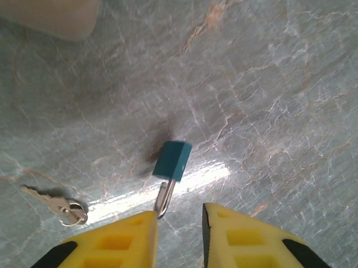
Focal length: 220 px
Estimate, in the real 3D scene, the distance from point (77, 95) to the silvery key near (42, 196). Round it.
3 inches
Find out if the teal padlock near (172, 160) is farther than 9.7 inches from the camera
Yes or no?
No
Find the depth of point (149, 167). Round it.
6 inches
In this picture, how far from the camera is the silvery key near (42, 196)? Round it.
5 inches
Which one is more distant from the lens: point (63, 158) or point (245, 40)?
Point (245, 40)
Estimate depth: point (105, 203). Round it.
6 inches
Determine whether point (77, 95) or point (270, 35) is closer to the camera.
Point (77, 95)
I'd like to know the distance between the teal padlock near (172, 160) and point (245, 40). Round it.
4 inches
